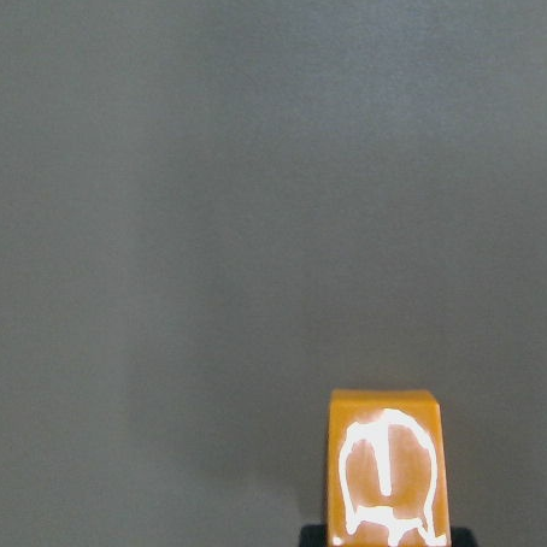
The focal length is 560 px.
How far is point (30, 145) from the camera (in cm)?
19.4
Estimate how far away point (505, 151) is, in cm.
19.0
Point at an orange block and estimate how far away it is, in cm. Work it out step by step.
Pixel: (386, 481)
Endpoints: (328, 468), (443, 468)
Size in pixels = 443 − 328 = 115 px
Actual size ≈ 3.1 cm
Distance = focal length × actual size / size in pixels = 560 × 3.1 / 115 = 15.1 cm
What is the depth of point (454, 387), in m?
0.185
